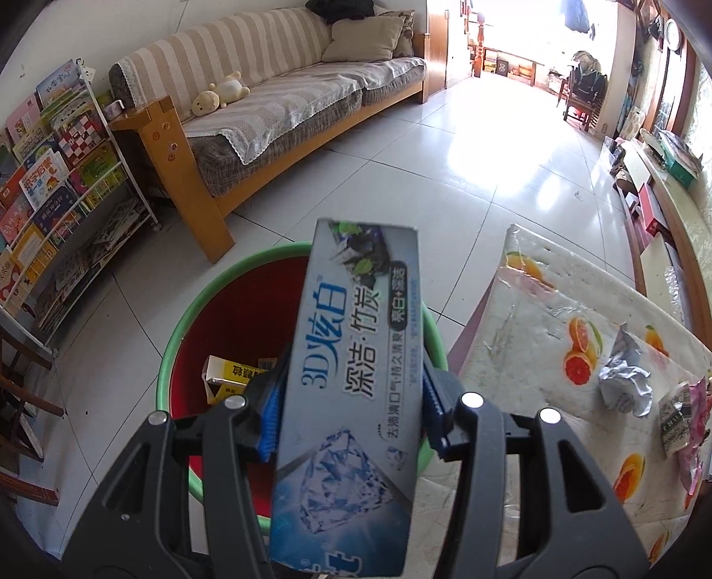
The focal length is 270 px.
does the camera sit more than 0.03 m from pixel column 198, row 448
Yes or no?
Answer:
yes
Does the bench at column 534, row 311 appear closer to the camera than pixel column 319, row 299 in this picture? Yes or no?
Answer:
no
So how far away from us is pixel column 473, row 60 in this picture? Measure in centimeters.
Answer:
Roughly 235.9 cm from the viewpoint.
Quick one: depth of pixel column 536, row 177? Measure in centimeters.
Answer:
110.6 cm or so.
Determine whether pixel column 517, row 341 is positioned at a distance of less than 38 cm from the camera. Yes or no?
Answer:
yes
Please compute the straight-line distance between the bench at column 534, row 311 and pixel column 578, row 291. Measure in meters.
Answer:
I'd say 0.080 m.
